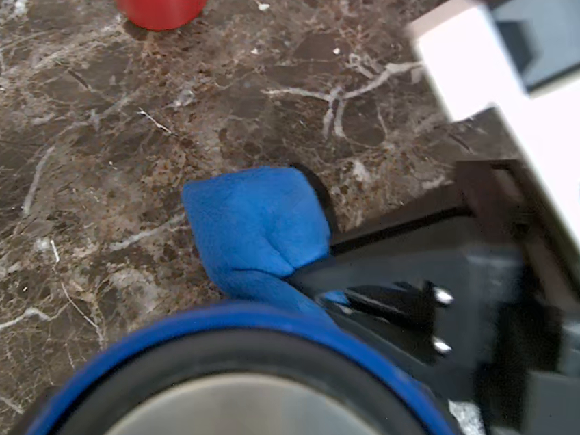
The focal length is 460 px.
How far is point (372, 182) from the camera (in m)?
0.291
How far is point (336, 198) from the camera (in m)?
0.287
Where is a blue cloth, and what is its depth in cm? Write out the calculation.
Location: (258, 221)
Edges: (195, 241), (328, 244)
Size in the image = sqrt((328 - 195)^2 + (244 - 241)^2) = 133 px
Real size: about 5.6 cm
Distance = focal length * real size / size in the image = 460 * 5.6 / 133 = 19.4 cm
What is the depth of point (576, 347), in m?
0.127
